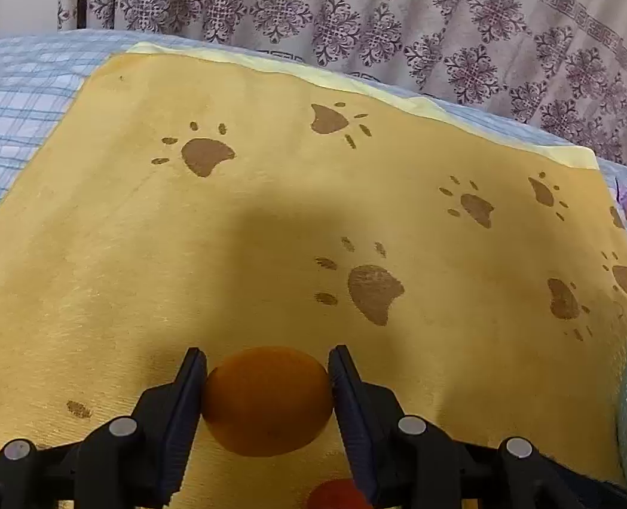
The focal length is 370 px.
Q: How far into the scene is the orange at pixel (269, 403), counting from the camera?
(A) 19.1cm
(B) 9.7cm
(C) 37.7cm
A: B
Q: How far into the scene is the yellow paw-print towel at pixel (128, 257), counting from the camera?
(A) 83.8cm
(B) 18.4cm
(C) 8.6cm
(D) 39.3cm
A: B
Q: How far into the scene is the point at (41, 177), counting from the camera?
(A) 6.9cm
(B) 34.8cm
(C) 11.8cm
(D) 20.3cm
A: D
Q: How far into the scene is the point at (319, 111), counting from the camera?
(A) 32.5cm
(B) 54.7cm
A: A
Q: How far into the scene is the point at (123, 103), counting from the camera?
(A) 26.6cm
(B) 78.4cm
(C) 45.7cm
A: A
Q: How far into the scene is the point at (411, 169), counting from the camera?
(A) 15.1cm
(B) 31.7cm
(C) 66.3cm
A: B
